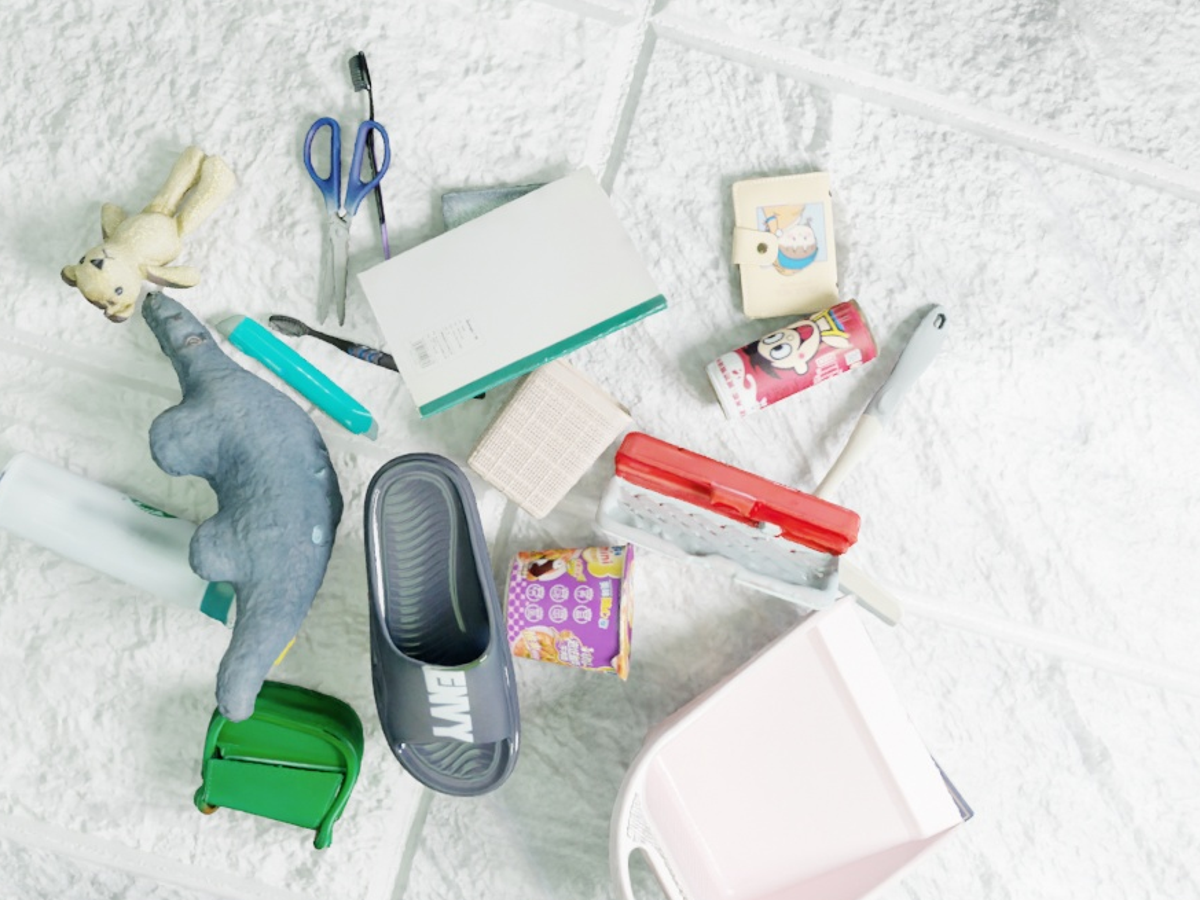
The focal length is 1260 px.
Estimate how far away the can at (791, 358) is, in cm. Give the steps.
Edge pixels: (715, 392), (869, 325)
Real span across the line of sight ≈ 13.6 cm
Span in the image = √((869 - 715)² + (392 - 325)²) = 168 px
Depth = focal length × real span / span in the image = 1260 × 13.6 / 168 = 102.0 cm
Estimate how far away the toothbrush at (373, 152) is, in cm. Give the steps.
Edge pixels: (354, 53), (391, 256)
Real span across the line of sight ≈ 16.9 cm
Span in the image = √((391 - 354)² + (256 - 53)²) = 206 px
Depth = focal length × real span / span in the image = 1260 × 16.9 / 206 = 103.4 cm
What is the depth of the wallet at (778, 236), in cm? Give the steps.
Edge pixels: (785, 174), (785, 316)
Real span across the line of sight ≈ 11.7 cm
Span in the image = 316 - 174 = 142 px
Depth = focal length × real span / span in the image = 1260 × 11.7 / 142 = 103.8 cm
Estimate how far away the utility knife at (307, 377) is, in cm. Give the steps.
Edge pixels: (224, 318), (377, 431)
Real span across the line of sight ≈ 15.7 cm
Span in the image = √((377 - 224)² + (431 - 318)²) = 190 px
Depth = focal length × real span / span in the image = 1260 × 15.7 / 190 = 104.1 cm
